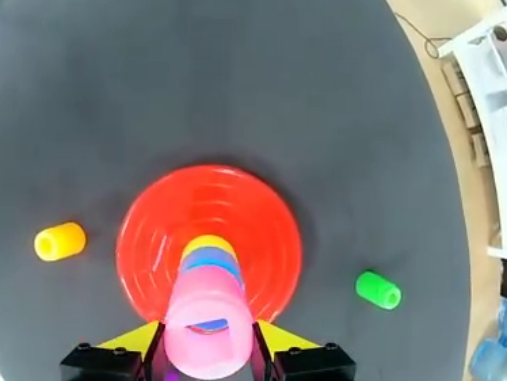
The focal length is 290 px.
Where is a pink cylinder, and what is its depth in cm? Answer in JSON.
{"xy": [205, 294], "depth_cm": 11.2}
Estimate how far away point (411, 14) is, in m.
0.92
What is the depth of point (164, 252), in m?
0.25
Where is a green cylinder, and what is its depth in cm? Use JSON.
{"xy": [377, 290], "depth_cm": 24.5}
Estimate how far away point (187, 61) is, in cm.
25.7
